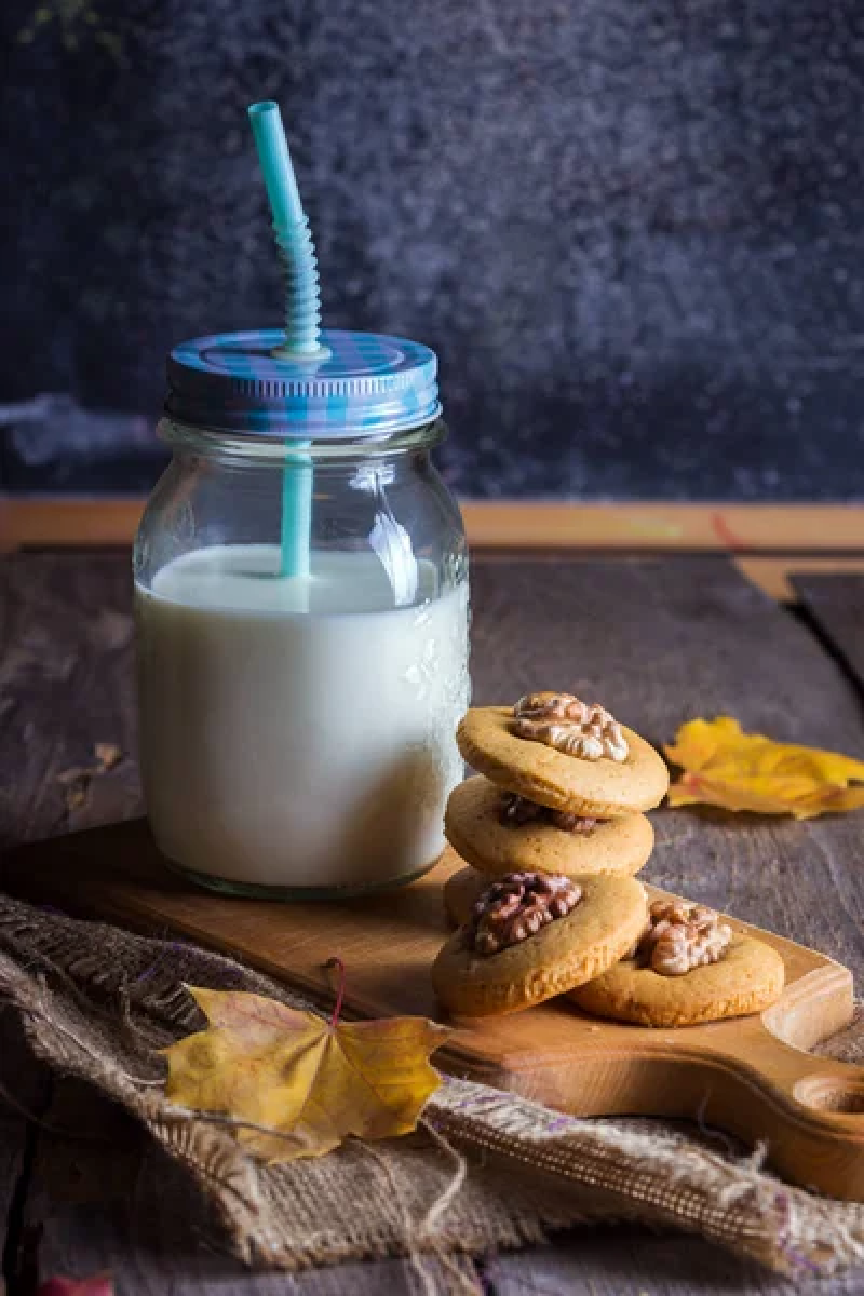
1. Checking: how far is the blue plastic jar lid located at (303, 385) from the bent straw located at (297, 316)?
3.3 centimeters
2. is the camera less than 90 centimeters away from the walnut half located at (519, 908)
yes
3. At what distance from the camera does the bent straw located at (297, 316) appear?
71.9 centimeters
